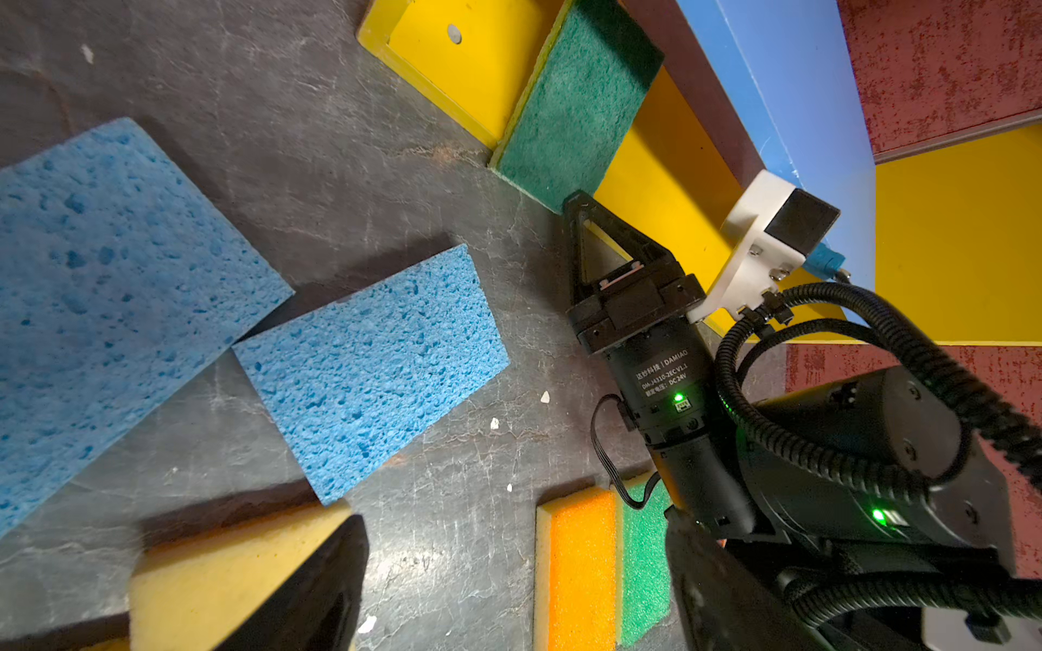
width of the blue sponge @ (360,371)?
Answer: 73 mm
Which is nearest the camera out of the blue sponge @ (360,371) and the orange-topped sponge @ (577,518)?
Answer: the blue sponge
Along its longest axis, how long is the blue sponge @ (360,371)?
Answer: 117 mm
